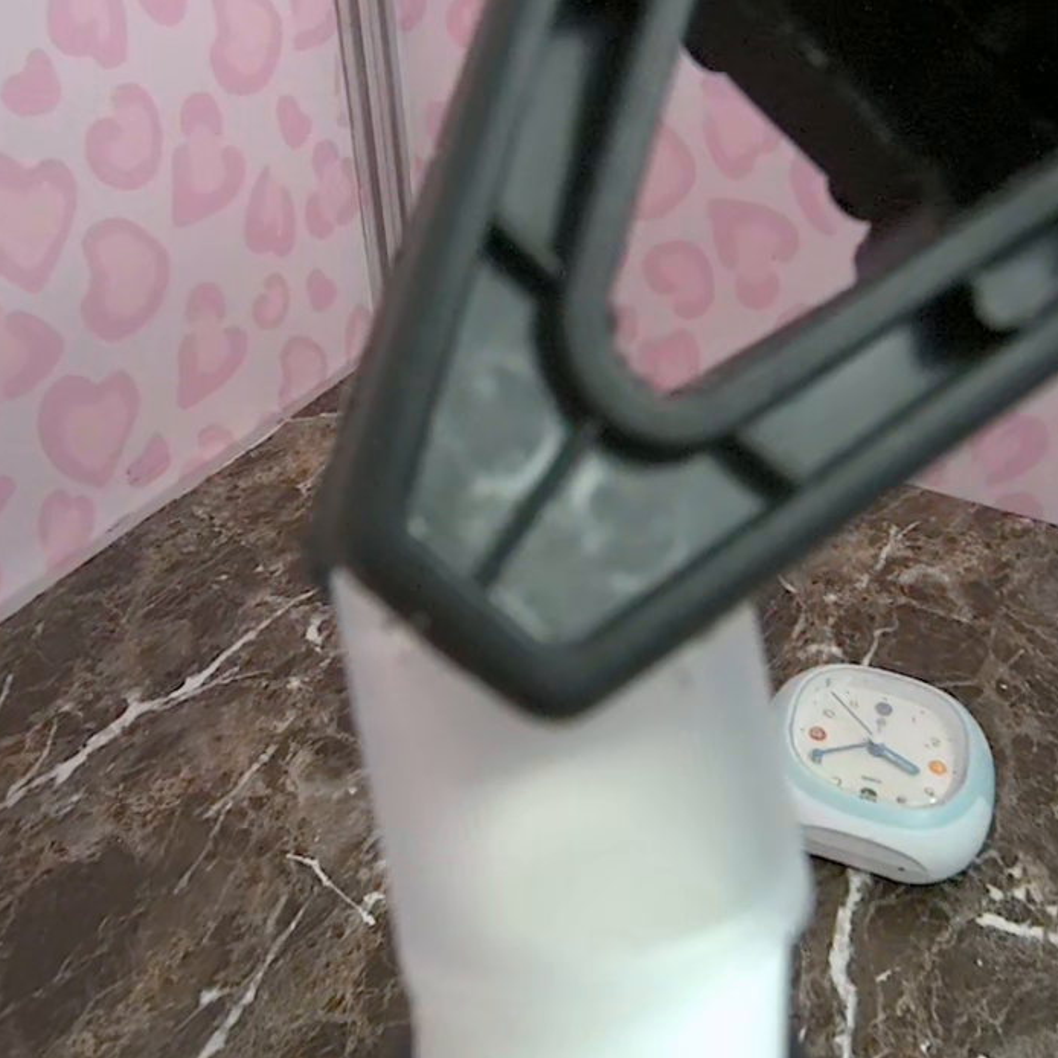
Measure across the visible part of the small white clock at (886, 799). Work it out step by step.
Physical size ≈ 8.9 cm
Edges: (886, 671), (886, 877)
Size in the image = 877 − 671 = 206 px
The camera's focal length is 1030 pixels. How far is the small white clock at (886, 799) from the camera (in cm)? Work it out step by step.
Distance from the camera = focal length × physical size / size in the image = 1030 × 8.9 / 206 = 44.5 cm
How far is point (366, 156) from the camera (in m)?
0.817
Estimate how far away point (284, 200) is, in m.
0.760
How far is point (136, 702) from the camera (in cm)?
53.6
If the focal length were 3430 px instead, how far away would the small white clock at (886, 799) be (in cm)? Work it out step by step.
Distance from the camera = focal length × physical size / size in the image = 3430 × 8.9 / 206 = 148.2 cm
